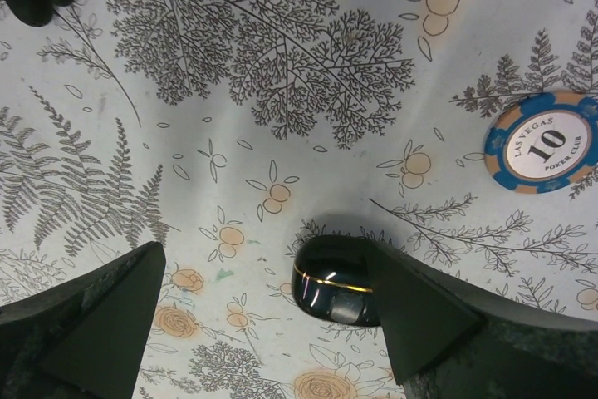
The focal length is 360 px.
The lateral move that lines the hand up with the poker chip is 10.6 cm to the right.
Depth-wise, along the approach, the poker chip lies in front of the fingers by 2.2 cm.
